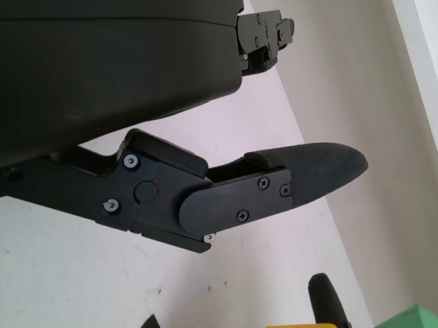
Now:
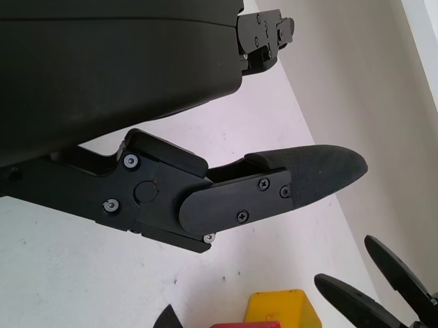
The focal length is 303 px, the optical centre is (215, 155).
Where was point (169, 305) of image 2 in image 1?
[152, 315]
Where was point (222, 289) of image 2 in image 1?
[208, 300]
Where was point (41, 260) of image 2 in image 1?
[23, 268]
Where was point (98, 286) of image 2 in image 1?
[80, 296]
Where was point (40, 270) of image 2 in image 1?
[22, 278]
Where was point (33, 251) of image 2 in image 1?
[16, 260]
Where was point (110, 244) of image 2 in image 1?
[95, 253]
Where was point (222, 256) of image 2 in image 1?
[209, 265]
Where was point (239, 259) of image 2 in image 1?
[226, 269]
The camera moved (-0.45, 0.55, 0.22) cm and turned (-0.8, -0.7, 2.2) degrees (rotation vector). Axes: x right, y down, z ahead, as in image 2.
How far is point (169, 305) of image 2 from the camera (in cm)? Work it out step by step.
In image 1: (152, 315)
Lens distortion: small
Corrected for the turn = (152, 315) rotated by (0.8, 0.7, -2.2) degrees = (162, 311)
Parallax in x = 162 - 169 = -7 px, too small to triangulate
Depth by eye ≈ 19.0 cm
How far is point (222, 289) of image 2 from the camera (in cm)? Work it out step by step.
In image 1: (208, 300)
Lens distortion: small
Corrected for the turn = (208, 300) rotated by (0.8, 0.7, -2.2) degrees = (217, 295)
Parallax in y = 295 - 289 = 6 px, too small to triangulate
Depth by eye ≈ 24.6 cm
